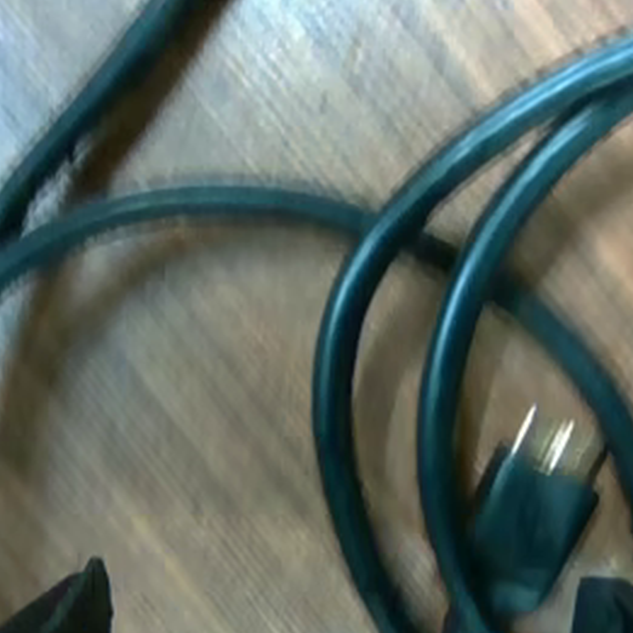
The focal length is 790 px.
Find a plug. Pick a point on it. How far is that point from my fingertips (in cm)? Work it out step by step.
Where the fingertips would meet: at (349, 616), depth ≈ 9.5 cm
Plug: at (534, 500), depth ≈ 11.1 cm
Forward = object depth - fingertip depth = 11.1 - 9.5 = 1.6 cm
Right of the fingertips ≈ 2.6 cm
Down from the fingertips ≈ -1.0 cm
Straight-line distance = √(forward² + right² + down²) = √(1.6² + 2.6² + (-1.0)²) = 3.2 cm
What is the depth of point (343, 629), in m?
0.122
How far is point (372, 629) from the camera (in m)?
0.121
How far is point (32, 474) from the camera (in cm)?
12.5
